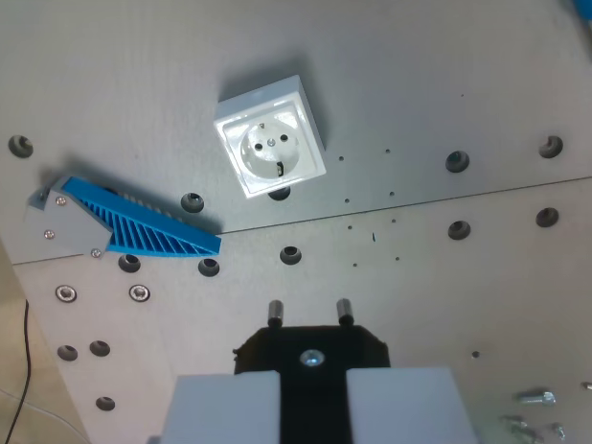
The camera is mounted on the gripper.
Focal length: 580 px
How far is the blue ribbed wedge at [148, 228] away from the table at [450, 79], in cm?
approx. 24.8 cm
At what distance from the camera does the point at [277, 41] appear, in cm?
approx. 41.2 cm
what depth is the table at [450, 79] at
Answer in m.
approx. 0.426 m
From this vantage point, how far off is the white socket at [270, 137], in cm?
approx. 40.7 cm
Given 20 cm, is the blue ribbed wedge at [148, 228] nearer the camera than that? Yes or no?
no
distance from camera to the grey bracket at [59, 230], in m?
approx. 0.432 m
